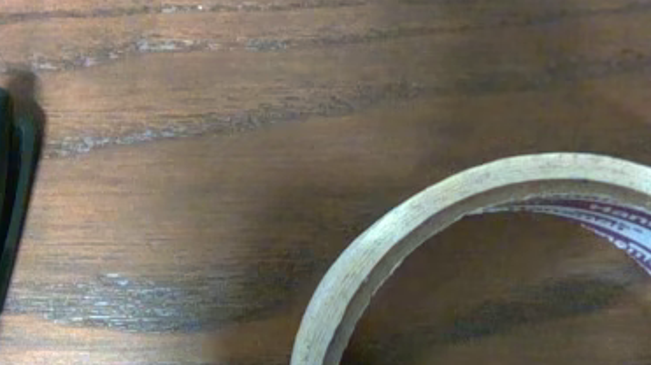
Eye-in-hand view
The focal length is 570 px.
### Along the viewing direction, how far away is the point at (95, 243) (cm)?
10.9 cm.

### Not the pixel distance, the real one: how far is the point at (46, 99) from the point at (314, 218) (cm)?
5.9 cm.

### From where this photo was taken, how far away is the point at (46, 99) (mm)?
113 mm.

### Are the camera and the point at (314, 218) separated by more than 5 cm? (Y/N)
Y.

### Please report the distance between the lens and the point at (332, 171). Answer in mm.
115 mm.

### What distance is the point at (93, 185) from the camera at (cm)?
11.1 cm.

